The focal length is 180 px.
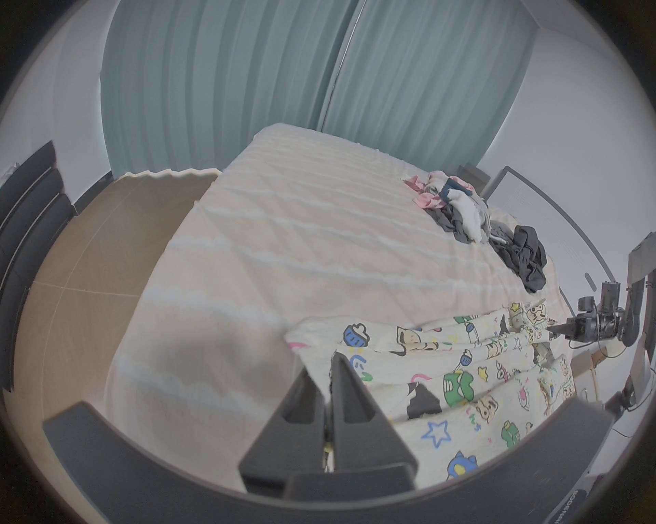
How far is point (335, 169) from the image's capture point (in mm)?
478

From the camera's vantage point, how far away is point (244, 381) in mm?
112

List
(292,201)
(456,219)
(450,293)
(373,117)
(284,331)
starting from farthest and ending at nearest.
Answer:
1. (373,117)
2. (456,219)
3. (292,201)
4. (450,293)
5. (284,331)

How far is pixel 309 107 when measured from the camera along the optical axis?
0.917m

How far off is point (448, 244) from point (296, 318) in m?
0.386

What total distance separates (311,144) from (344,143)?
1.061ft

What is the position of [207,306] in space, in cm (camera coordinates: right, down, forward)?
(-11.2, 4.1, 14.3)

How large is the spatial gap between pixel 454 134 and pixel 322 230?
1.818 m

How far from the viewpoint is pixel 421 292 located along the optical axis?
0.232m

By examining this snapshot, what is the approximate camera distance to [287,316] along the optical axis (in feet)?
0.526

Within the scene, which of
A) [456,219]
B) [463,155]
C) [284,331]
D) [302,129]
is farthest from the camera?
[463,155]

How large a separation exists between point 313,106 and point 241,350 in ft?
4.361

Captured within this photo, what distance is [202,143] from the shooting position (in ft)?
3.095

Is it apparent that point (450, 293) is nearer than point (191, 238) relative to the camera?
No

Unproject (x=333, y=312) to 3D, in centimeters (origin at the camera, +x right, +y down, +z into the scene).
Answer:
(0.6, 5.2, 17.8)

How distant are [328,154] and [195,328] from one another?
25.39 inches

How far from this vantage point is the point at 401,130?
111.4 cm

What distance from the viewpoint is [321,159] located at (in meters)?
0.517

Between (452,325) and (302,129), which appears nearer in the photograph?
(452,325)

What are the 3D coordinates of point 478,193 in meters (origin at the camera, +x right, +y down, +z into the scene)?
(1.561, -0.712, 1.415)

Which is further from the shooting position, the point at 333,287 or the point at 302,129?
the point at 302,129

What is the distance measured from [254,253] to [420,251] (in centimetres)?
27.8

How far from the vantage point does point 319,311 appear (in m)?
0.175
